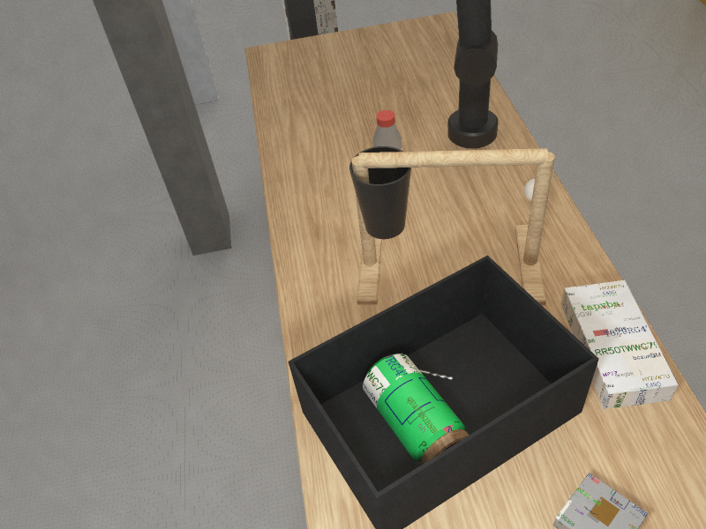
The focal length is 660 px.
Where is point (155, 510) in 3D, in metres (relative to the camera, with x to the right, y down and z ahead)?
(-0.493, 0.614, 1.636)

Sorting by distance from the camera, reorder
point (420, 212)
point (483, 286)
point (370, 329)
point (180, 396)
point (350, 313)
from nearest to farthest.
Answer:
point (370, 329), point (483, 286), point (350, 313), point (420, 212), point (180, 396)

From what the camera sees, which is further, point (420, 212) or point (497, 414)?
point (420, 212)

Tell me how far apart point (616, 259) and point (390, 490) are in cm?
161.4

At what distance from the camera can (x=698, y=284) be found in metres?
1.959

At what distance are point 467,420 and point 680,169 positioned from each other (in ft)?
6.106

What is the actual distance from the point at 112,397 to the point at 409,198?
1187mm

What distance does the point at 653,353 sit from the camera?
840 millimetres

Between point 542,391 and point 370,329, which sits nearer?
point 542,391

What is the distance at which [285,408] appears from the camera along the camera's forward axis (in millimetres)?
1799

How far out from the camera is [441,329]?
0.919 meters

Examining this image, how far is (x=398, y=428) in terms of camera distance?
0.785 meters

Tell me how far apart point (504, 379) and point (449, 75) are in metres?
0.760

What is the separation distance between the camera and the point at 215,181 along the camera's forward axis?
7.111 ft

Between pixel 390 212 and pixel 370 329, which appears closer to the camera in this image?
pixel 370 329

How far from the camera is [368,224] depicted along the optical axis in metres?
0.940

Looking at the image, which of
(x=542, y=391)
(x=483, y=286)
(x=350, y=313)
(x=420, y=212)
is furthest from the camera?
(x=420, y=212)

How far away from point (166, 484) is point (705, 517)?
4.324ft

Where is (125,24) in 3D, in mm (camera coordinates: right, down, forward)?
(-566, -599, 1633)

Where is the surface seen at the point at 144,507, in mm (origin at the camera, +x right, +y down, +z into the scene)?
(-524, 610, 1644)

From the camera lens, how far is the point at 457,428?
766 mm

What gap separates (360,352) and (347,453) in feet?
0.566

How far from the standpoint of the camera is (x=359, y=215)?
3.117 feet
